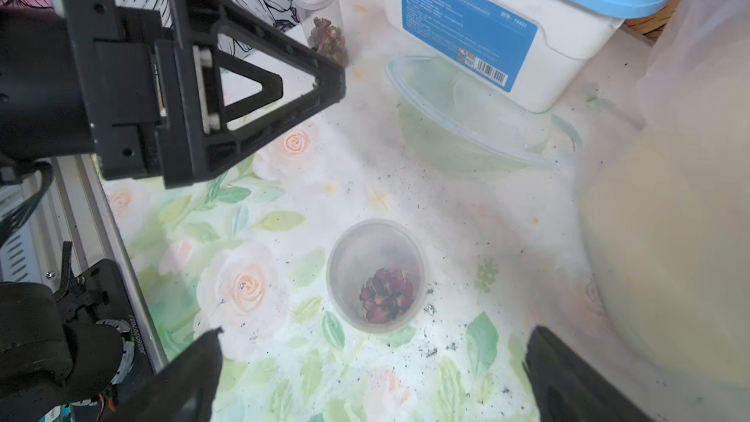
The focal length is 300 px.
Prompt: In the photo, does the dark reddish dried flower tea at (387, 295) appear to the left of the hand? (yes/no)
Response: no

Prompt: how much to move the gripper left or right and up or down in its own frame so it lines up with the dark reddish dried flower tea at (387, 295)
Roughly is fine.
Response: 1 cm right and 16 cm down

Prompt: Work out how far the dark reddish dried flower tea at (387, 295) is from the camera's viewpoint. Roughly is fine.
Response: 32 cm

